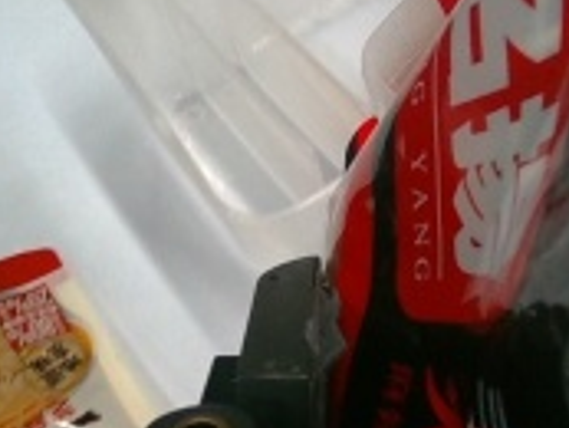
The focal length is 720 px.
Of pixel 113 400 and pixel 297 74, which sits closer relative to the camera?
pixel 113 400

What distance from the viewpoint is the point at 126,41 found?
33.0 centimetres

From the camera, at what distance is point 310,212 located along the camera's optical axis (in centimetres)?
25.2

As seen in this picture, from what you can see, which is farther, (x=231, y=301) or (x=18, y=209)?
(x=18, y=209)

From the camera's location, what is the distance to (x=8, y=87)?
40.0cm

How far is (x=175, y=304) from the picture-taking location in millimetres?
296

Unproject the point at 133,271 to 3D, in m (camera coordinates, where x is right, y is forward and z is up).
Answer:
(-0.064, 0.310, -0.025)

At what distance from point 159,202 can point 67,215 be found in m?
0.044

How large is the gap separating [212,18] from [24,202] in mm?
123

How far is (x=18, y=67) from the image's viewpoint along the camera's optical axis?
16.09 inches

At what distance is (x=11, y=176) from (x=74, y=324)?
103mm

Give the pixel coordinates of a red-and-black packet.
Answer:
[514,212]

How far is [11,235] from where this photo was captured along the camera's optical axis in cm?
33.7

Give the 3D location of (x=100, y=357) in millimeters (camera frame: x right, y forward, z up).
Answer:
(-71, 280, -56)

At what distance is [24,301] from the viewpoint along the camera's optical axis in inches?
11.74

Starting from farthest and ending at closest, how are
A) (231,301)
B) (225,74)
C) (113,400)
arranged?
(225,74), (231,301), (113,400)

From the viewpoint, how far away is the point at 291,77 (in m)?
0.359
